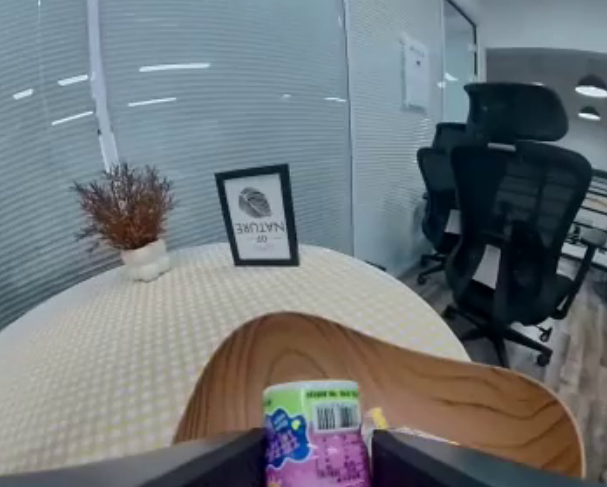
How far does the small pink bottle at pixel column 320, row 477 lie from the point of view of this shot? In this image, the depth of the small pink bottle at pixel column 320, row 477 is roughly 6.5cm.
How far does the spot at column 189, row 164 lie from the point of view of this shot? In this image, the depth of the spot at column 189, row 164 is roughly 92.7cm.
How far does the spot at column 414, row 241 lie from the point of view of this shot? In this image, the depth of the spot at column 414, row 241 is roughly 200.3cm.
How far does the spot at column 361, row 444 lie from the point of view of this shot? In this image, the depth of the spot at column 361, row 444 is roughly 7.6cm.
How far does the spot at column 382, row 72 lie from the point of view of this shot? In this image, the depth of the spot at column 382, row 72 is roughly 141.2cm.
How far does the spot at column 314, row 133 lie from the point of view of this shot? In this image, the depth of the spot at column 314, row 133 is roughly 123.2cm.
